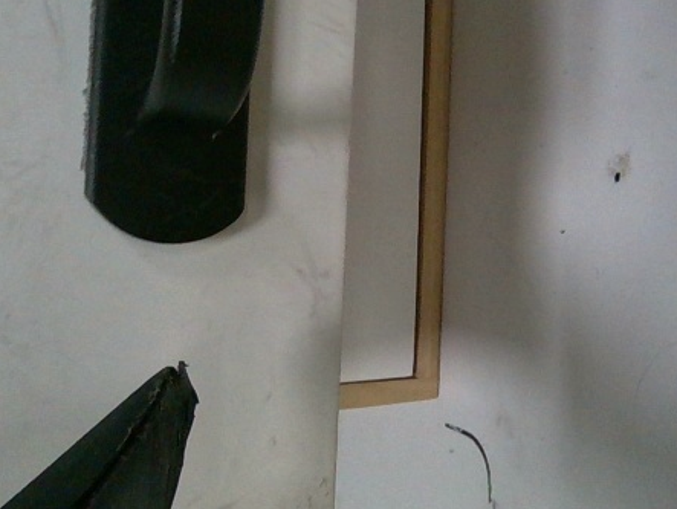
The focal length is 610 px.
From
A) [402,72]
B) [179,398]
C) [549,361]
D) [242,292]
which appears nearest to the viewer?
[179,398]

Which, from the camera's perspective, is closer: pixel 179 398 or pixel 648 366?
pixel 179 398

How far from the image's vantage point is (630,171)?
0.196 metres

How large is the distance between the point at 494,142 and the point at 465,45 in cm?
5.5

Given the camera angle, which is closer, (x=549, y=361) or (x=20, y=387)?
(x=20, y=387)

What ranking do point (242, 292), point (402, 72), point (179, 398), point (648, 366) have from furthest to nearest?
1. point (402, 72)
2. point (648, 366)
3. point (242, 292)
4. point (179, 398)

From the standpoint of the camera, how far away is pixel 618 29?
20.0cm

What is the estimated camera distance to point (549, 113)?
23.0 centimetres

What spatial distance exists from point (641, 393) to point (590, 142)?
0.283ft

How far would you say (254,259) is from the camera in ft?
0.412

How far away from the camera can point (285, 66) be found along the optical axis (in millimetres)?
127

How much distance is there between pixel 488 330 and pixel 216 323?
0.165 metres

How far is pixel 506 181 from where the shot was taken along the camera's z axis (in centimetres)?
25.1

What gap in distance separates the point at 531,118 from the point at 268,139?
0.148 m

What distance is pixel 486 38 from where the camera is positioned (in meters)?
0.266

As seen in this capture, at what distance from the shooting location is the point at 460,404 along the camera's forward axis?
276 millimetres

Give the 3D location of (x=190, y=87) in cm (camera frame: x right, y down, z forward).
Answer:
(-2.4, -2.7, 10.0)

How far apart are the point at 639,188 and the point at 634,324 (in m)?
0.044

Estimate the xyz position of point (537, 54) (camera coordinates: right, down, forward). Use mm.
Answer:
(79, -80, 236)

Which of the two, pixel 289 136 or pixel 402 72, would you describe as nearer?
pixel 289 136

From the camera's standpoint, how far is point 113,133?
10.7 cm

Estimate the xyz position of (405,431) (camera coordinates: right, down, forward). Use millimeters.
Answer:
(35, 92, 319)
